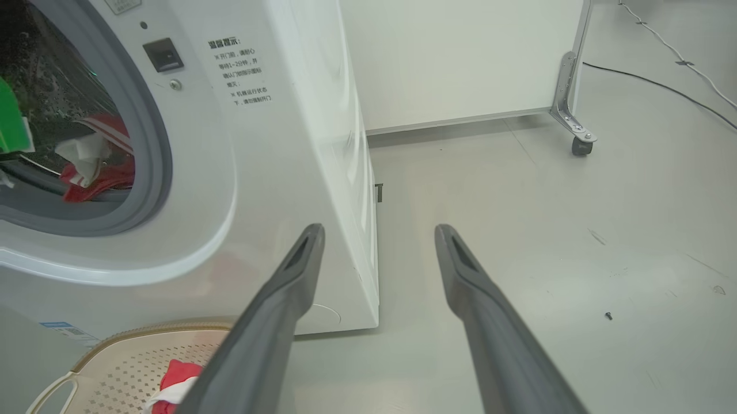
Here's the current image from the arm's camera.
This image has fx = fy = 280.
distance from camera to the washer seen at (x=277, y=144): 218 mm.
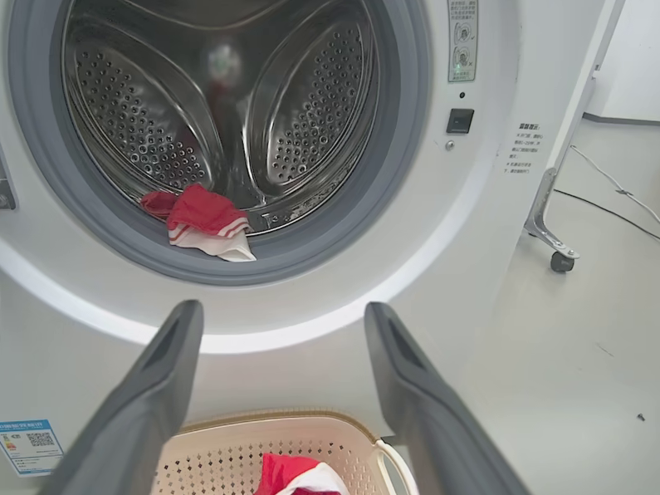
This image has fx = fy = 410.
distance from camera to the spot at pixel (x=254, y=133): 607 mm.
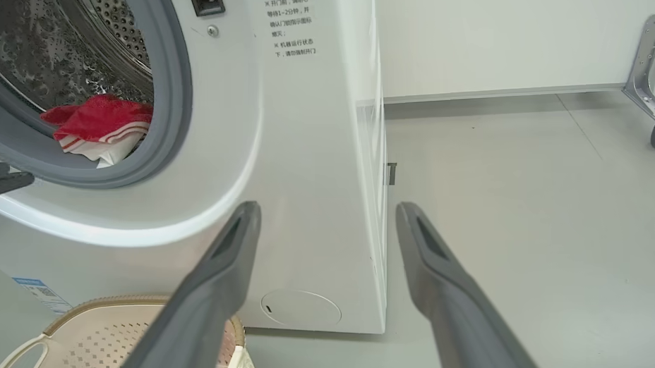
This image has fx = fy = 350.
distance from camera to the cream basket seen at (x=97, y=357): 441 mm.
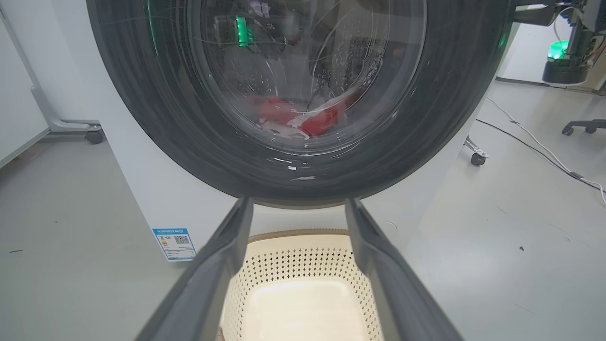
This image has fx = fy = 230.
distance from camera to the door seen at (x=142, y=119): 256 mm.
